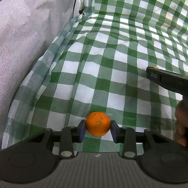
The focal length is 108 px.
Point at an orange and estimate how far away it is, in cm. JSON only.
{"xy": [98, 126], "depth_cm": 13.9}
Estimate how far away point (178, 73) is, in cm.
26.0
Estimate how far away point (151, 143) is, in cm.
6.8
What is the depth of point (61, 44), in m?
0.234
